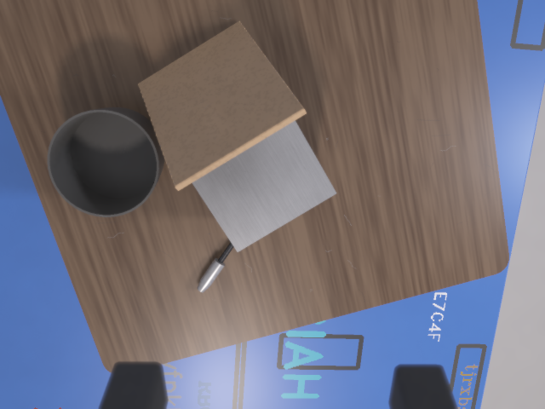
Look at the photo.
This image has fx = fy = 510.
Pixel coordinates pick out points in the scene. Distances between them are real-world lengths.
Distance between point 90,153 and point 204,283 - 11.5 cm
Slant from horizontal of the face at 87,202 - 89 deg
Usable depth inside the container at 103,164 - 3.8 cm
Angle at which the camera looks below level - 75 deg
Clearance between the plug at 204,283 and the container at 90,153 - 6.5 cm
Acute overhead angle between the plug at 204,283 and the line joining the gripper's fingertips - 55 deg
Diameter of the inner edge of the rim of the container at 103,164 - 6.0 cm
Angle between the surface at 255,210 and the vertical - 90 deg
